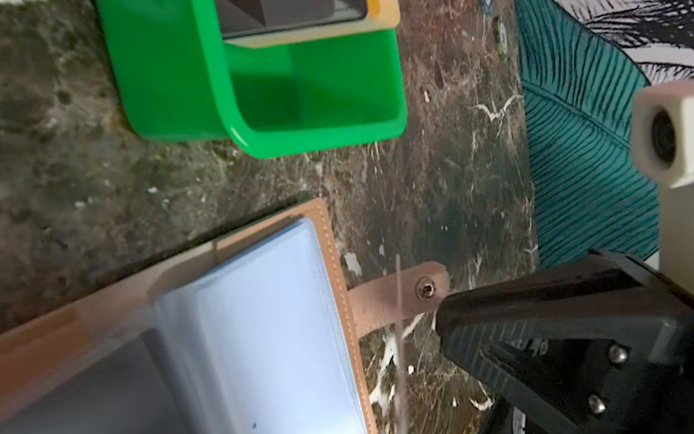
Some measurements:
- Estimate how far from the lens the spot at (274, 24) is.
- 5.3 inches.
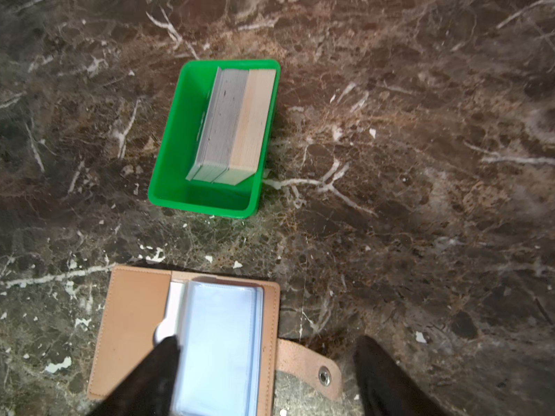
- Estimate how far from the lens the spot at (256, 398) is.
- 6.8 inches.
